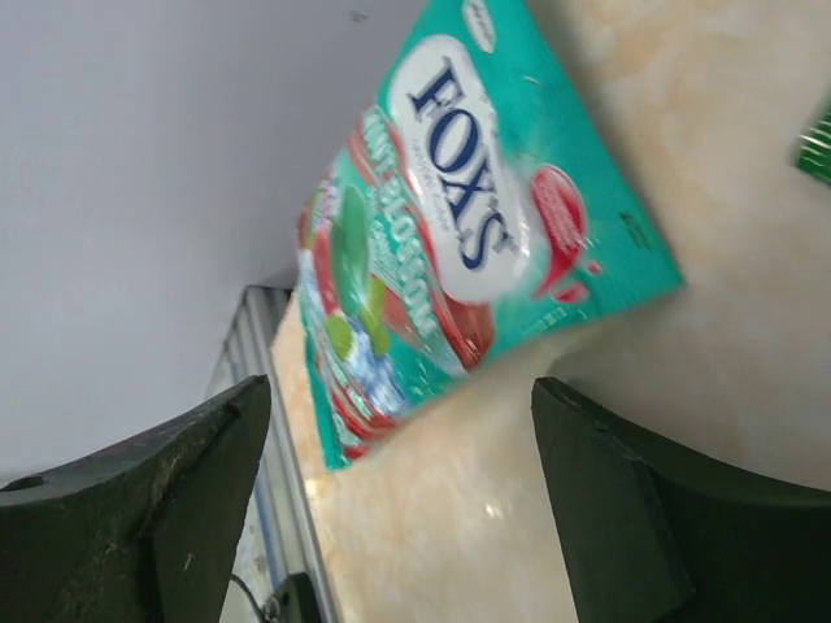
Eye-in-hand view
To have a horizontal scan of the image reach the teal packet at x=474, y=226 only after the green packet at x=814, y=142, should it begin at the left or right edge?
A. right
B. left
A
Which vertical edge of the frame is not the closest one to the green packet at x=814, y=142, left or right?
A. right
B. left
B
